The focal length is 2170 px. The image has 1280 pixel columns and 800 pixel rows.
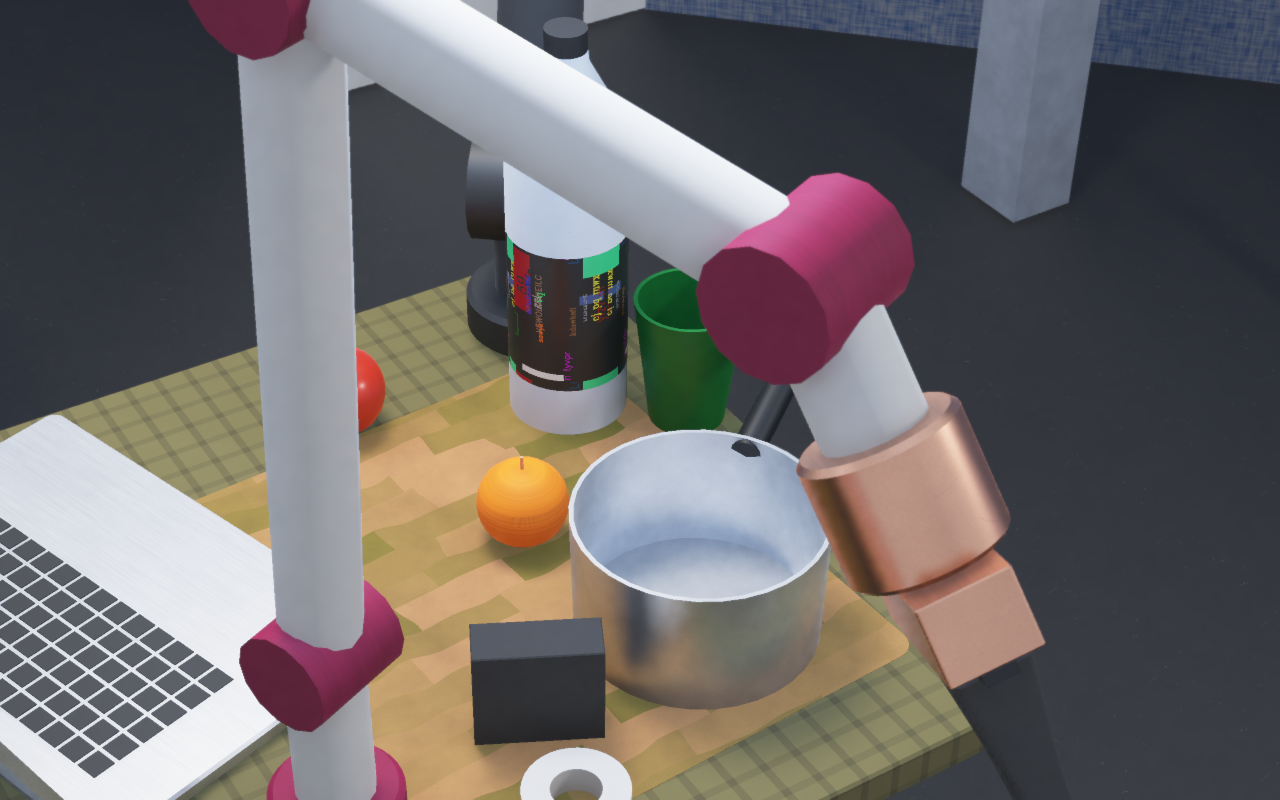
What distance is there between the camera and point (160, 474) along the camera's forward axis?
155.7 centimetres

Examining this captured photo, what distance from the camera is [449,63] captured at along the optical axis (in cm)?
89.6

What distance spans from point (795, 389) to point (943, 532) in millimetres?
83

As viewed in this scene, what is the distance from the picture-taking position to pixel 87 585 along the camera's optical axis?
1.443 meters

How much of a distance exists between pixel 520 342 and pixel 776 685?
33.7 cm

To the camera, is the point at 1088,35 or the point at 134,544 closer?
the point at 134,544

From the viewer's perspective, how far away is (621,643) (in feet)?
4.475

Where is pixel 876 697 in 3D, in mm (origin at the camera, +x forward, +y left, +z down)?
(1389, -151, 191)

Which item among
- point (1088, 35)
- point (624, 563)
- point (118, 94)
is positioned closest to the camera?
point (624, 563)

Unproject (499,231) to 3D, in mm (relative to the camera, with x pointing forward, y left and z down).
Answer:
(1621, 105, -126)

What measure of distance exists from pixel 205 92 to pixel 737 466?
243.8 cm

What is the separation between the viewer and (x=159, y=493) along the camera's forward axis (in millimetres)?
1521

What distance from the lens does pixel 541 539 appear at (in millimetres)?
1478

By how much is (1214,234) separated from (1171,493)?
0.662 metres

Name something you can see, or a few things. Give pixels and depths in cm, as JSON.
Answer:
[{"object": "box", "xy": [538, 680], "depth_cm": 132.0}, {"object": "cup", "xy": [679, 355], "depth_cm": 154.5}]

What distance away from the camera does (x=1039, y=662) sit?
2.617 meters

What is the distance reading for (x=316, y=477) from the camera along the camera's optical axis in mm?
1097

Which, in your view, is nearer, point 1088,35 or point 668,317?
point 668,317
